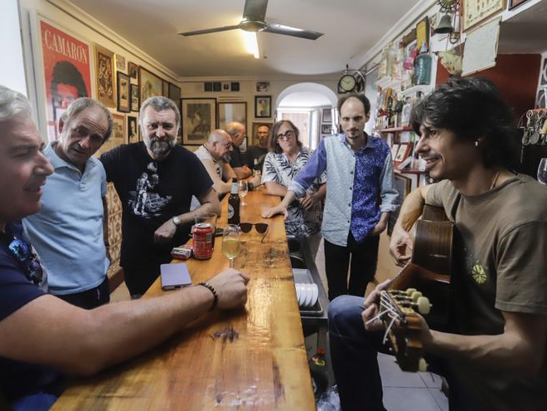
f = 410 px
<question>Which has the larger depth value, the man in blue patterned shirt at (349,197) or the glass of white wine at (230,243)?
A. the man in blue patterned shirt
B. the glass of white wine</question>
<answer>A.</answer>
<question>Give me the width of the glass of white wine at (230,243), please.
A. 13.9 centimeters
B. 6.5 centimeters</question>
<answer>B.</answer>
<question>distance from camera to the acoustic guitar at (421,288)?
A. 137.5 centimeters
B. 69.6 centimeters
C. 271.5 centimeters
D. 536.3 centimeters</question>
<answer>A.</answer>
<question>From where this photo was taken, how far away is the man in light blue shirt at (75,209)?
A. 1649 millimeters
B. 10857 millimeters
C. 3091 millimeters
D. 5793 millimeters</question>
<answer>A.</answer>
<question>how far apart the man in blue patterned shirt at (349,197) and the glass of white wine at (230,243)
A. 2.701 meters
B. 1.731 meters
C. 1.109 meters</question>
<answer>C.</answer>
